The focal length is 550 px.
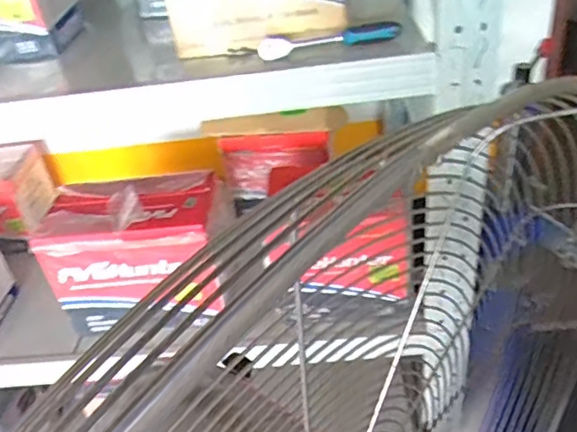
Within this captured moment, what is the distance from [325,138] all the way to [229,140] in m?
0.203

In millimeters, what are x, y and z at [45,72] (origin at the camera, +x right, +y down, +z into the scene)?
(-384, -226, 869)

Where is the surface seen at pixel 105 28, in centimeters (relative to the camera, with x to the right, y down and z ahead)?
(-42.7, -43.7, 128.1)

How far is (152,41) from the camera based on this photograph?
3.358 feet

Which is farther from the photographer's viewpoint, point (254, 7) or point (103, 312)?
point (103, 312)

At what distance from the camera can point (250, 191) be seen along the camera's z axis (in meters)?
1.223

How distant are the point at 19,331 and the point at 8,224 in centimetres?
23.9

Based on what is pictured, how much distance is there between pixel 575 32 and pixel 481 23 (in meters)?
1.731

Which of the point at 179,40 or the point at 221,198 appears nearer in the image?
the point at 179,40

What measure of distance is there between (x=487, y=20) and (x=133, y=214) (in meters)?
0.626

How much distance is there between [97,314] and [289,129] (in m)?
0.518

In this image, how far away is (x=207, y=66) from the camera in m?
0.784

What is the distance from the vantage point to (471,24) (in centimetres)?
66.4

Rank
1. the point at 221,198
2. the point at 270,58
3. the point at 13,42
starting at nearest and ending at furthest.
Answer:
the point at 270,58 < the point at 13,42 < the point at 221,198

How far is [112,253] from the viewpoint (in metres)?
0.956

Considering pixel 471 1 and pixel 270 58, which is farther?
pixel 270 58

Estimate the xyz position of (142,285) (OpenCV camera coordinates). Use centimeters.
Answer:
(-26.4, 12.6, 100.0)

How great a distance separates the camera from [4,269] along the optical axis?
3.796 ft

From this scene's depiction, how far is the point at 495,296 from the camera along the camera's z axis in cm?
126.3

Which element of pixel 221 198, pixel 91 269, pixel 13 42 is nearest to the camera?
pixel 13 42

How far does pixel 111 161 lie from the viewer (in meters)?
1.502

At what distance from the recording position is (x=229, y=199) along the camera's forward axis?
117.0 centimetres

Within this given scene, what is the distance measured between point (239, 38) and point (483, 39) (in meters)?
0.322
